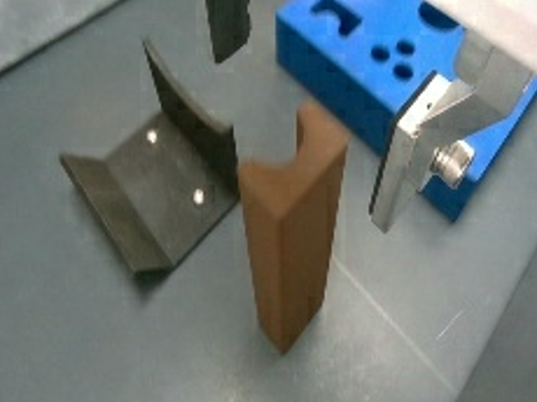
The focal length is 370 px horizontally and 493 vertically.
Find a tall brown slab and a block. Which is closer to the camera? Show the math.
Tall brown slab: pixel (290, 211), depth ≈ 15.7 cm
Block: pixel (360, 43), depth ≈ 35.4 cm
Comparison: 15.7 < 35.4
Closer: tall brown slab
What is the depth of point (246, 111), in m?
0.386
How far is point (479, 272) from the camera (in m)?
0.303
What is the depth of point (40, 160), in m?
0.360
